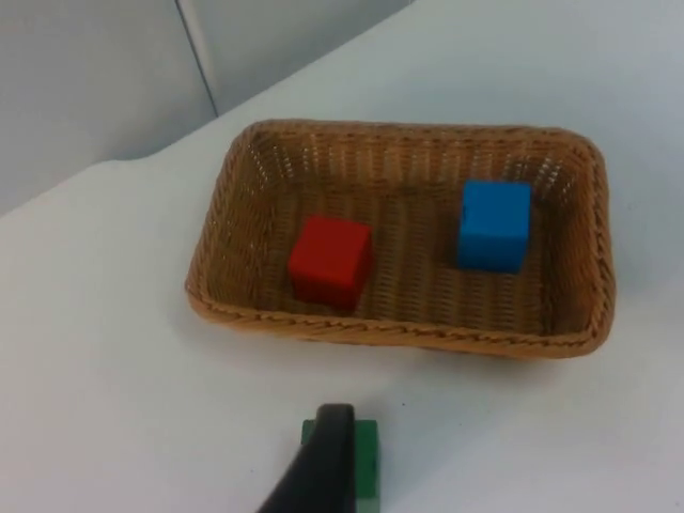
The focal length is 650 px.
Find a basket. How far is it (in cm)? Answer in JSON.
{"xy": [388, 176], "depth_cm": 55.8}
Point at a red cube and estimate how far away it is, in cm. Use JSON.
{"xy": [331, 257], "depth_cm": 47.3}
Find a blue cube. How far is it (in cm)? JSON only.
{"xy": [495, 214], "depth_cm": 48.0}
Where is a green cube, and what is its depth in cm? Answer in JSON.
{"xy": [367, 446], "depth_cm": 40.9}
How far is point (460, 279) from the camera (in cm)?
51.5
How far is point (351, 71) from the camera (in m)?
0.67
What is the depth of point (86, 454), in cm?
47.7
